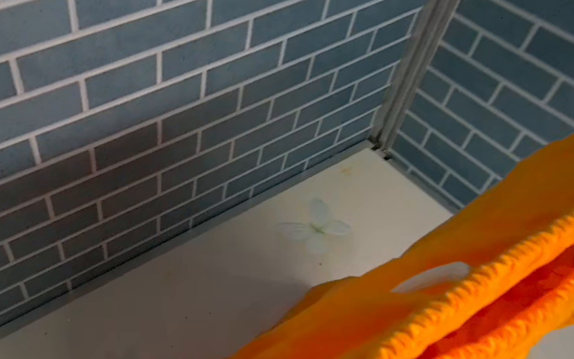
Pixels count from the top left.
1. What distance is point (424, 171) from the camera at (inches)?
37.1 in
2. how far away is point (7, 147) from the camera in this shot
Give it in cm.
41.3 cm
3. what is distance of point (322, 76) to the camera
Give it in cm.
74.4 cm
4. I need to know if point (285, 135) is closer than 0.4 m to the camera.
No
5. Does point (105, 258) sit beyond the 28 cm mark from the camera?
Yes
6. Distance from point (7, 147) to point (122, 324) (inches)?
11.2 in
